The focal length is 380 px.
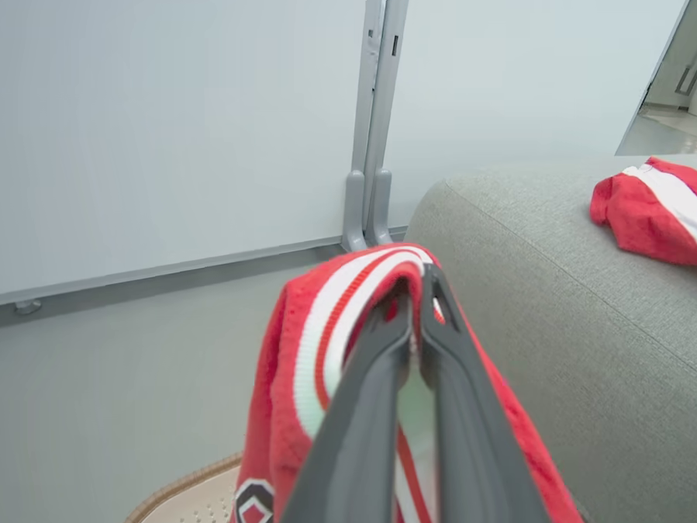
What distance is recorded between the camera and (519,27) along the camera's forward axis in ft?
2.50

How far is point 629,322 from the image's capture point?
0.34m

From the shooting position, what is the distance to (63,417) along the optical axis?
57.9cm

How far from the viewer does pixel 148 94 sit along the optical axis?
584mm

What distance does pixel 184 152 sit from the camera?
65.1 cm

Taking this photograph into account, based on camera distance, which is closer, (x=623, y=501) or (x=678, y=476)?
(x=678, y=476)

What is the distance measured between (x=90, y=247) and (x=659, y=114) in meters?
4.49

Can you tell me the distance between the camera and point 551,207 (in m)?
0.48

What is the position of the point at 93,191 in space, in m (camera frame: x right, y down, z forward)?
(-0.388, -0.108, 0.628)

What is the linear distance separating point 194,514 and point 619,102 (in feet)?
4.54

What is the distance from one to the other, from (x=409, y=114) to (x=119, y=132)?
0.51 metres

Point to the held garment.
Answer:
(281, 392)

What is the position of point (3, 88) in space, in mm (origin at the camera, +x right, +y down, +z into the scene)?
(-436, -219, 514)

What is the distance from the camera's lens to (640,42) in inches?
36.72

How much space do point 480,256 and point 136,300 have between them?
0.64 metres

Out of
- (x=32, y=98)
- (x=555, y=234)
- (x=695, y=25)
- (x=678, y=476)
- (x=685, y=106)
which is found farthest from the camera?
(x=685, y=106)

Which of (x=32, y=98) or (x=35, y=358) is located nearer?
(x=32, y=98)

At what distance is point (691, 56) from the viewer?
9.953 ft
